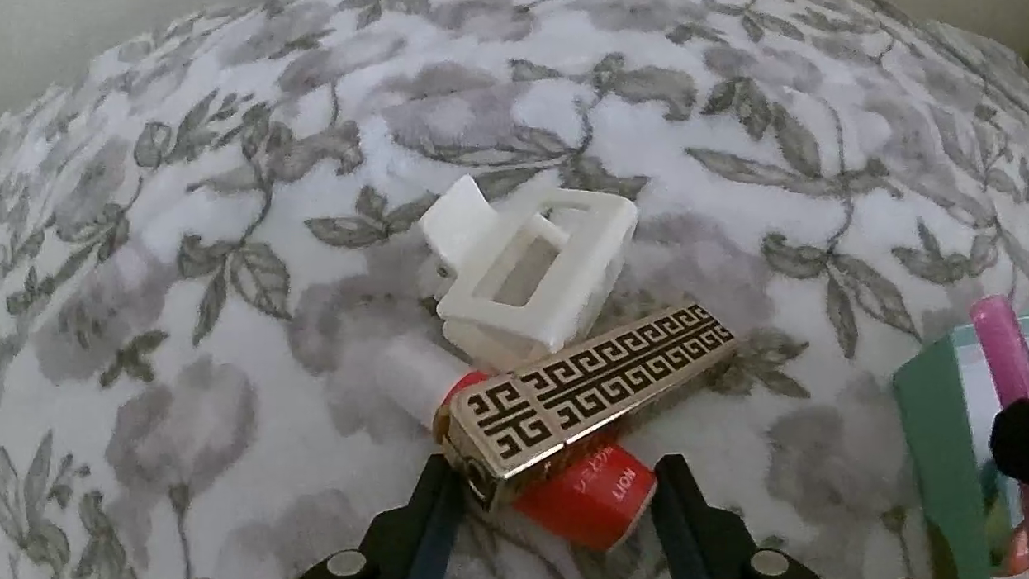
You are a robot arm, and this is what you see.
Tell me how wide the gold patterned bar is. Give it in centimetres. 2.2 cm
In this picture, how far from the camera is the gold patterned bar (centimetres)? 9.5 cm
